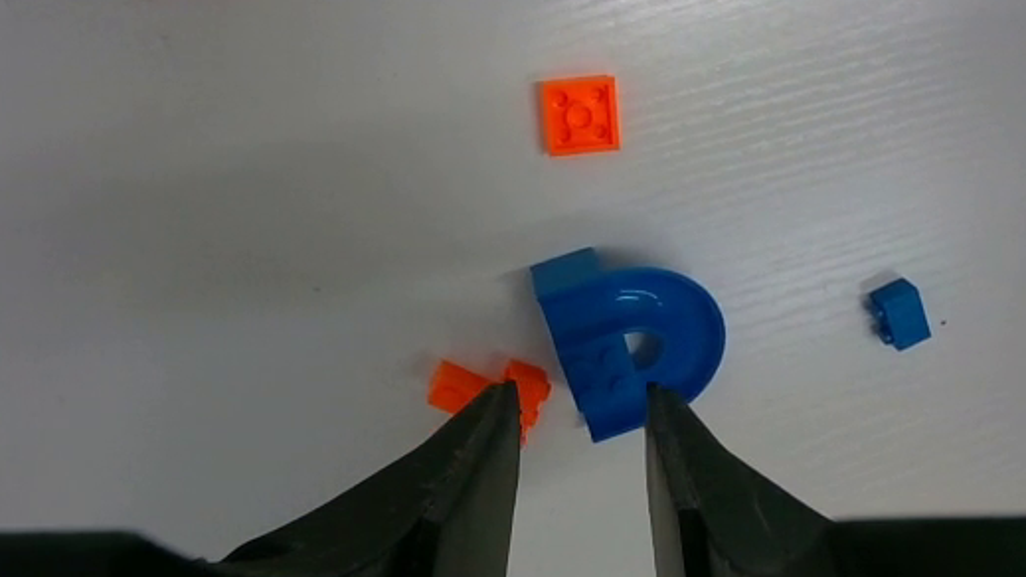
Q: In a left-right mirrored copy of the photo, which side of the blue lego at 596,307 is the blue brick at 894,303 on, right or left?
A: left
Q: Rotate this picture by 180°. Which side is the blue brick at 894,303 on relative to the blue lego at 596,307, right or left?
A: left
